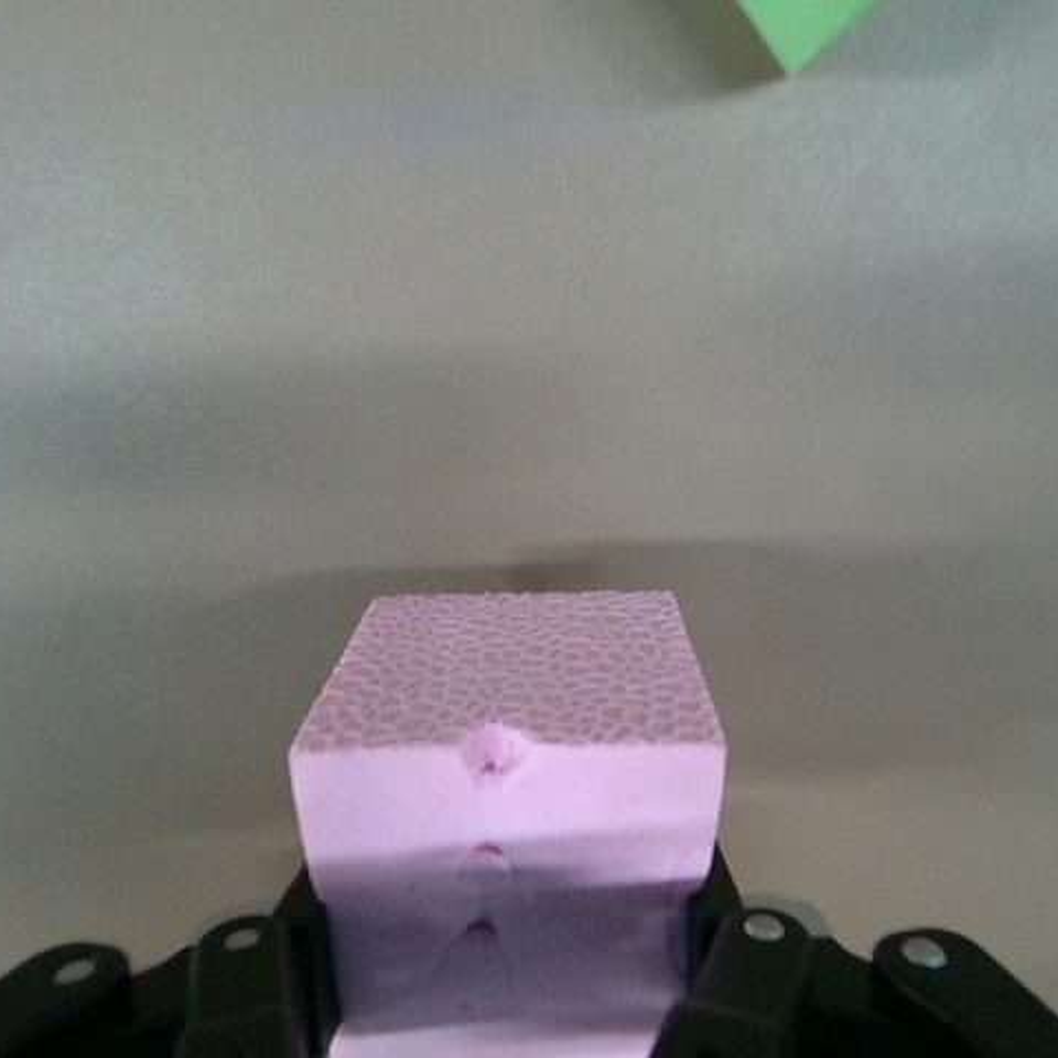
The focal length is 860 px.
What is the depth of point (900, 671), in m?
0.223
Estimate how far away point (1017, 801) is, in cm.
23.4
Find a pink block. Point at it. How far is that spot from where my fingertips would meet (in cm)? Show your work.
Where the fingertips would meet: at (522, 843), depth ≈ 16.4 cm
Pink block: at (508, 759), depth ≈ 11.6 cm
Ahead = object depth - fingertip depth = 11.6 - 16.4 = -4.8 cm
Right of the fingertips ≈ 0.1 cm
Down from the fingertips ≈ -2.9 cm
Total distance = √(ahead² + right² + down²) = √((-4.8)² + 0.1² + (-2.9)²) = 5.6 cm
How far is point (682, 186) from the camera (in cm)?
18.9
